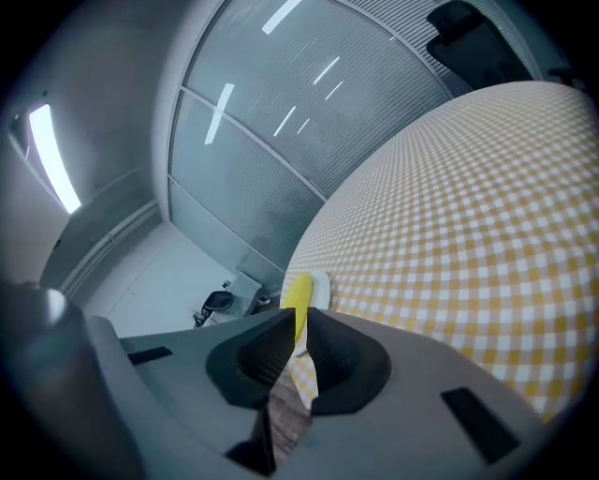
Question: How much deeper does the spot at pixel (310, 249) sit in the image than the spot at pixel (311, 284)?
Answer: The depth of the spot at pixel (310, 249) minus the depth of the spot at pixel (311, 284) comes out to 0.175 m.

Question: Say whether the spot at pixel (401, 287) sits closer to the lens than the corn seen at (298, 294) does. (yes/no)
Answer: yes

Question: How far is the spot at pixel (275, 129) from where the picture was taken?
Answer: Relative to the camera, the spot at pixel (275, 129) sits at a depth of 0.788 m.

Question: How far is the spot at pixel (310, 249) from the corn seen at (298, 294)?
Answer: The 3D distance between the spot at pixel (310, 249) and the corn seen at (298, 294) comes to 0.217 m.

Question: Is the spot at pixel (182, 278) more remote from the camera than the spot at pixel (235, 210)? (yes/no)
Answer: yes

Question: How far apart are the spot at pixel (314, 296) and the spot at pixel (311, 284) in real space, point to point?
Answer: Taking depth into account, the spot at pixel (314, 296) and the spot at pixel (311, 284) are 0.029 m apart.

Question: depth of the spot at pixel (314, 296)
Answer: The range from the camera to the spot at pixel (314, 296) is 0.265 m.

